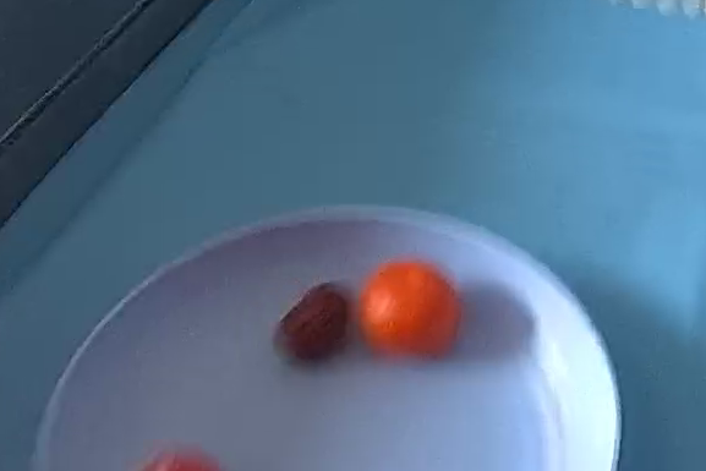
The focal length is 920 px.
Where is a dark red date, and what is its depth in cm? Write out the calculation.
Position in the image: (315, 324)
Edge pixels: (287, 358), (349, 297)
Size in pixels = √((349 − 287)² + (358 − 297)²) = 87 px
Physical size ≈ 3.2 cm
Depth = focal length × physical size ÷ size in pixels = 920 × 3.2 ÷ 87 = 33.8 cm
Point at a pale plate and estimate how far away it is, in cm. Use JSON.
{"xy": [563, 377], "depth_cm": 30.9}
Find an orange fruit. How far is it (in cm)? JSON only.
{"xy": [410, 310], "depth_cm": 32.1}
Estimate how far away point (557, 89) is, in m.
0.437
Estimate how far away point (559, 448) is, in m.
0.296
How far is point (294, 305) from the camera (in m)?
0.346
